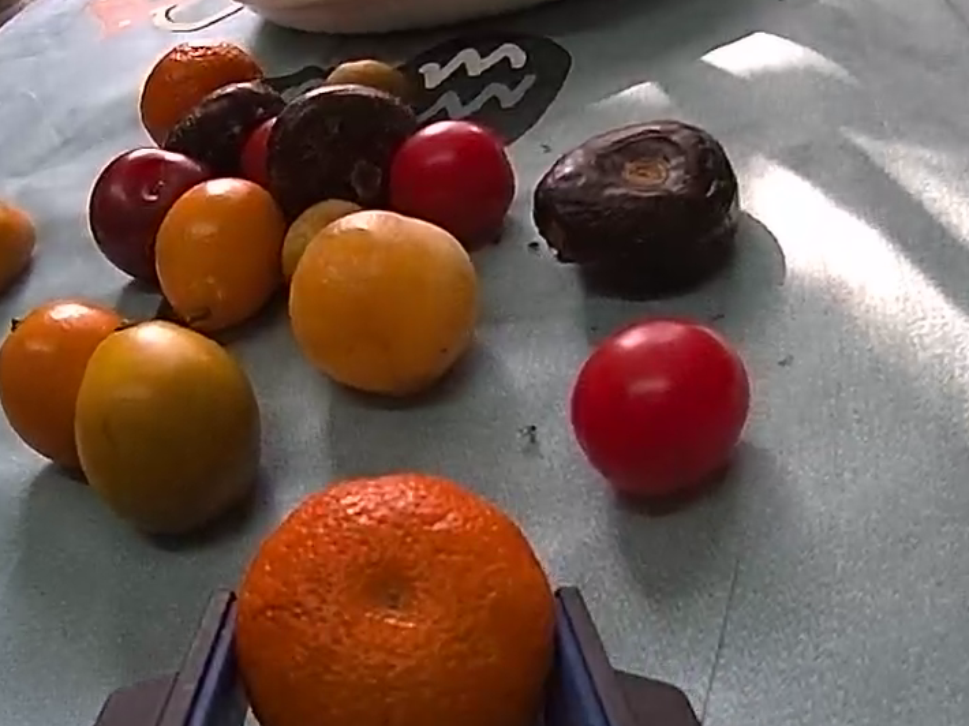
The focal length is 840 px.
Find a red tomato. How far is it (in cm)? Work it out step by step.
Pixel: (659, 405)
Opposite edges: (588, 461), (735, 355)
Size in pixels = sqrt((735 - 588)^2 + (461 - 355)^2) = 181 px
Physical size ≈ 3.0 cm
Depth = focal length * physical size / size in pixels = 840 * 3.0 / 181 = 13.9 cm
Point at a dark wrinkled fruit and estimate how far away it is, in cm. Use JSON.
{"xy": [635, 208], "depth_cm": 16.7}
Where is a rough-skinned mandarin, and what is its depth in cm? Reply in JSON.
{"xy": [396, 633], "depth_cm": 9.9}
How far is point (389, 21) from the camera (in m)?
0.289
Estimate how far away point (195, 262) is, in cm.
19.9
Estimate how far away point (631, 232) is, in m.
0.167
